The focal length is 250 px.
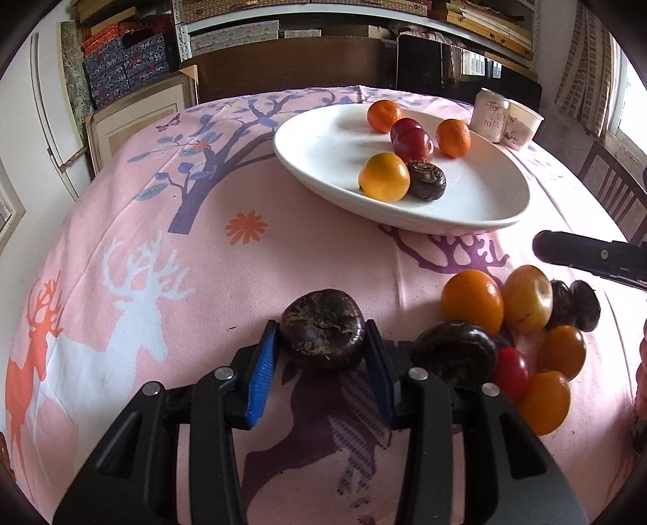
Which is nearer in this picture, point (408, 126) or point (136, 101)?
point (408, 126)

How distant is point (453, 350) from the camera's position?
0.299 ft

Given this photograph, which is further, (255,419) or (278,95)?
(278,95)

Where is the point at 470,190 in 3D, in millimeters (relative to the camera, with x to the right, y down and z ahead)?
(145, -73, 200)

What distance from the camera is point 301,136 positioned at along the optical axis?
0.778 feet

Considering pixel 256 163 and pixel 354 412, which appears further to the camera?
pixel 256 163

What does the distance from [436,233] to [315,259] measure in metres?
0.080

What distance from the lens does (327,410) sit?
0.339 ft

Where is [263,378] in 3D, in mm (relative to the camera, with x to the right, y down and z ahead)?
(-21, 42, 86)

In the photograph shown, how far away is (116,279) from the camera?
144 millimetres

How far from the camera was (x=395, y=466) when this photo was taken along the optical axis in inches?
3.30

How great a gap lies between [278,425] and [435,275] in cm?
12.8

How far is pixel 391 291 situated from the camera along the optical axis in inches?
5.63

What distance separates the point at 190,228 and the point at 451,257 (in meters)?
0.199

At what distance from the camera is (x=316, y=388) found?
11.0cm

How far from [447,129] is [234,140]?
25.7 cm

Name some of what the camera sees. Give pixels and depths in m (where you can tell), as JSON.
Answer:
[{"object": "white oval plate", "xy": [324, 162], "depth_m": 0.224}, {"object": "dark brown water chestnut", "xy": [322, 328]}]

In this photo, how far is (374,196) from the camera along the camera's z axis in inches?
6.49
